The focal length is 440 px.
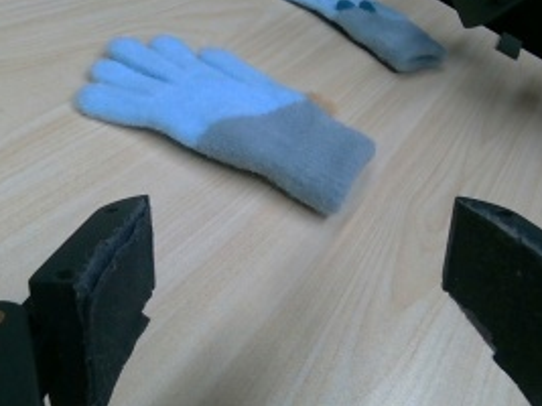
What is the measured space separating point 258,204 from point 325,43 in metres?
0.160

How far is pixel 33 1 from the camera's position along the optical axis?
0.226m

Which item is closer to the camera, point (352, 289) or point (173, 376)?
point (173, 376)

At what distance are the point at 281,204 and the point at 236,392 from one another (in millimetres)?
81

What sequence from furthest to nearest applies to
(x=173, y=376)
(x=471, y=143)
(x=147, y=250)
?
(x=471, y=143), (x=173, y=376), (x=147, y=250)

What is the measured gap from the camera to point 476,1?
242mm

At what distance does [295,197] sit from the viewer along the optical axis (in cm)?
19.3

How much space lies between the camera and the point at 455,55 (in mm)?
350

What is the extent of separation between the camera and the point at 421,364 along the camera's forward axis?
0.159 m

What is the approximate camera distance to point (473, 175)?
249 millimetres

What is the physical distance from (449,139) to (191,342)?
200 mm

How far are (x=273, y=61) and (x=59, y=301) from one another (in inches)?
8.74

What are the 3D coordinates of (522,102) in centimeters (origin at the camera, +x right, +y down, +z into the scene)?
(18.8, -7.5, 33.1)

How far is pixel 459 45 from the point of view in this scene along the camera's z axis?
0.365m

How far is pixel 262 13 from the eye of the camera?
29.5 centimetres

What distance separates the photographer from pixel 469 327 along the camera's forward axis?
0.580 feet

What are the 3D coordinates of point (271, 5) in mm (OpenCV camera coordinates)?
(0, -139, 306)

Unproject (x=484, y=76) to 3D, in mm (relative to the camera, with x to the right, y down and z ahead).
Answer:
(164, -98, 340)

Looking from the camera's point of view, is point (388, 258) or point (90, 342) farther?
point (388, 258)

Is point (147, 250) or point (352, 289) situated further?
point (352, 289)

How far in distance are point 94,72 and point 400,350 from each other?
0.175m

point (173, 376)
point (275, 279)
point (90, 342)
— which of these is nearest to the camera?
point (90, 342)

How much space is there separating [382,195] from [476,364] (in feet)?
0.269
